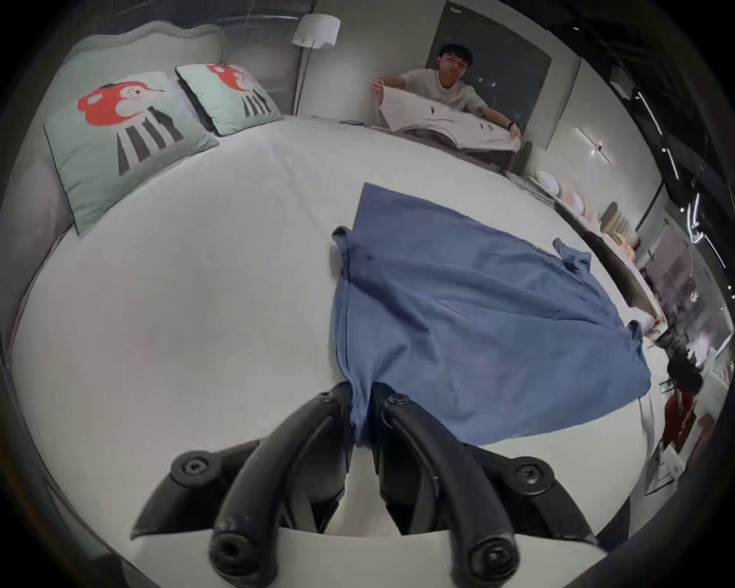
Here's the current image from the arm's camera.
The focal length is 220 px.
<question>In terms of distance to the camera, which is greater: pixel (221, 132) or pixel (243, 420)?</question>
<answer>Pixel (221, 132).</answer>
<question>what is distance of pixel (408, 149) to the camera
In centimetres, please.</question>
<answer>Roughly 60.3 cm.</answer>
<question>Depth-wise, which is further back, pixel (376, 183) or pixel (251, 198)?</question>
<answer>Pixel (376, 183).</answer>
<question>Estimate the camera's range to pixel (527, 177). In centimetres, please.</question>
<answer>Roughly 202.9 cm.</answer>
